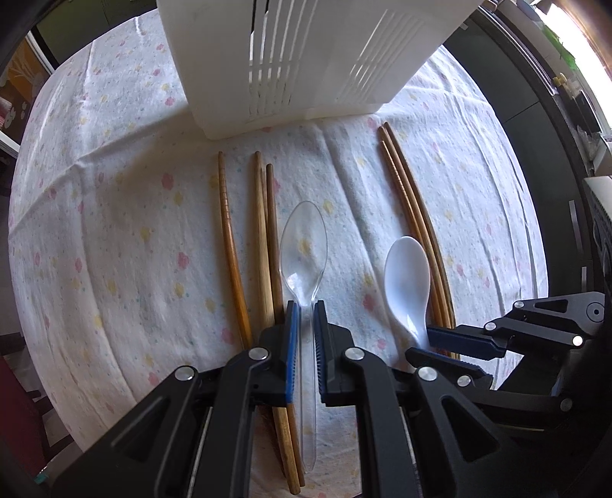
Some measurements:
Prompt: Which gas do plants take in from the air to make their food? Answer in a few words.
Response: Carbon dioxide

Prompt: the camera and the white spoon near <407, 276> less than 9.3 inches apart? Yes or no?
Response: yes

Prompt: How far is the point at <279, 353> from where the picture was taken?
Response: 3.2 inches

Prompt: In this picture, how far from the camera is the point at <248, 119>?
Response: 4.8 inches

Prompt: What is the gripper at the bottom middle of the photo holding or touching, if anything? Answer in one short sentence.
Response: The handle of a clear spoon is between its jaws, but I can't tell if they are gripping it.

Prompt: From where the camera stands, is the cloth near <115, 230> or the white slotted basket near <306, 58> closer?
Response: the white slotted basket

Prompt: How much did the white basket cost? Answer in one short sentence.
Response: I can't tell the basket's price from a photo.

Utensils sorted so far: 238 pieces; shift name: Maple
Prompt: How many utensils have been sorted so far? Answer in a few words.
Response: 238 pieces

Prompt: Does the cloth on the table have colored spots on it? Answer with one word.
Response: Yes

